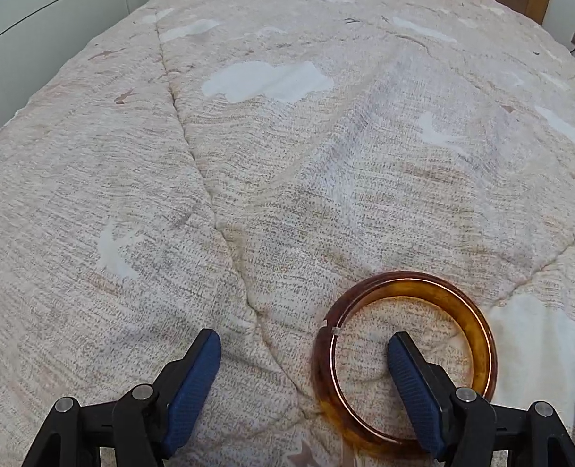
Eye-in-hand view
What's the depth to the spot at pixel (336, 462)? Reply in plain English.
The spot at pixel (336, 462) sits about 7.5 cm away.

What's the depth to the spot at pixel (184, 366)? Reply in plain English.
The spot at pixel (184, 366) sits about 8.0 cm away.

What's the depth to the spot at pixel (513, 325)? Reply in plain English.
The spot at pixel (513, 325) sits about 9.6 cm away.

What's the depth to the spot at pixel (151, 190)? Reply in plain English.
The spot at pixel (151, 190) sits about 14.3 cm away.

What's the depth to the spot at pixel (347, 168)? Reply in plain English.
The spot at pixel (347, 168) sits about 14.7 cm away.

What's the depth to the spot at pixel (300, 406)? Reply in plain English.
The spot at pixel (300, 406) sits about 8.7 cm away.

